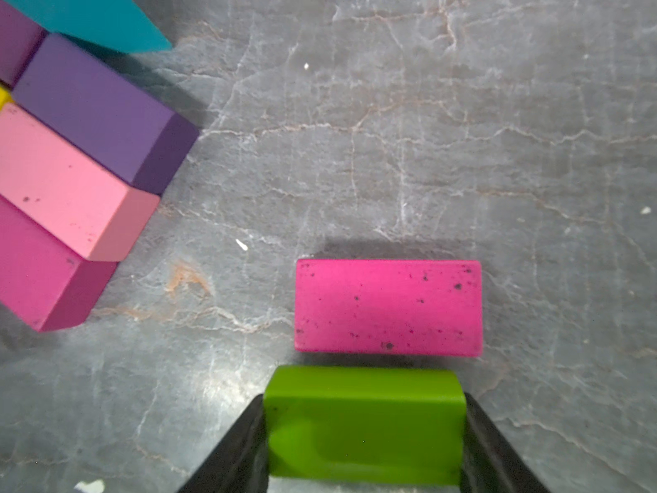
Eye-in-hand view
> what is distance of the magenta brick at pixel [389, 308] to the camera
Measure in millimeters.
91 millimeters
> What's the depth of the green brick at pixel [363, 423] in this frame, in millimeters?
84 millimeters
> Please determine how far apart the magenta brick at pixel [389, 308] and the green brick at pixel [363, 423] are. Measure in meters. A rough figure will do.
0.03 meters
